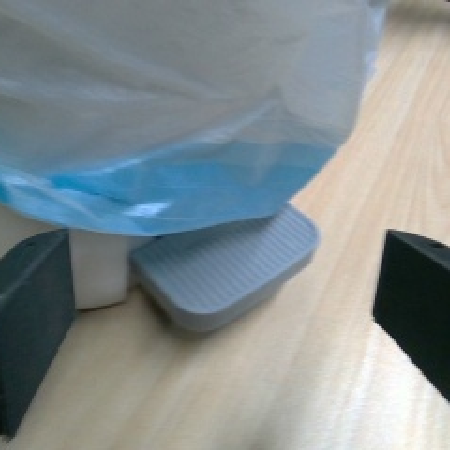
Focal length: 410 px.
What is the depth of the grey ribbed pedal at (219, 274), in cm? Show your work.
Real size ≈ 6.3 cm
Opposite edges: (151, 292), (311, 252)
Size in pixels = sqrt((311 - 151)^2 + (292 - 252)^2) = 165 px
Distance = focal length * real size / size in pixels = 410 * 6.3 / 165 = 15.7 cm
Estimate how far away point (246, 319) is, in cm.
16.5
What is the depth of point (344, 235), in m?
0.203
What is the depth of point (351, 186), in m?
0.230
